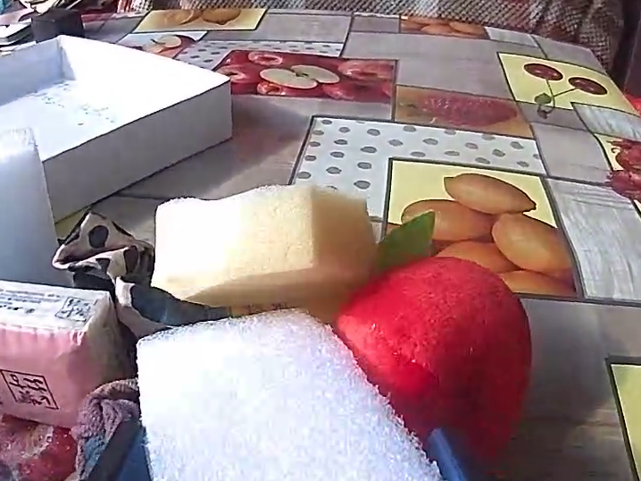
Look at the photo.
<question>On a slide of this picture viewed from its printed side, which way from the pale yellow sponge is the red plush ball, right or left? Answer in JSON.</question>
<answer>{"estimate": "right"}</answer>
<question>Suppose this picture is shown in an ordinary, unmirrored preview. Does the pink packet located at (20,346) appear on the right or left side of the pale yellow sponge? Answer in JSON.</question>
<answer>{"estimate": "left"}</answer>
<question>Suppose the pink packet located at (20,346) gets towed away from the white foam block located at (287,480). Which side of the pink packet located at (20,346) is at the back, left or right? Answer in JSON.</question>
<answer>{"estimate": "right"}</answer>
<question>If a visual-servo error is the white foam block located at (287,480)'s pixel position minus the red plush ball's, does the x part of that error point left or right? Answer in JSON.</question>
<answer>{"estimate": "left"}</answer>
